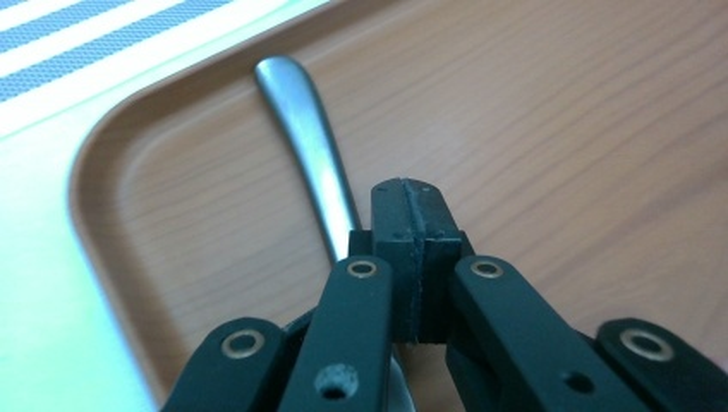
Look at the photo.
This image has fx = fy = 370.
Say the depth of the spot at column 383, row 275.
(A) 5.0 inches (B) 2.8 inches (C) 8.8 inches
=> (B)
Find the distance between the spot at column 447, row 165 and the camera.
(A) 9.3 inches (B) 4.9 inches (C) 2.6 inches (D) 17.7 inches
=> (B)
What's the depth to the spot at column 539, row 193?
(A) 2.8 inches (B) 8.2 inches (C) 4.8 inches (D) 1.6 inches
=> (C)
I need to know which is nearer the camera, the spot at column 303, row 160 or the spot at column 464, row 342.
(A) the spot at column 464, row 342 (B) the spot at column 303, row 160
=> (A)
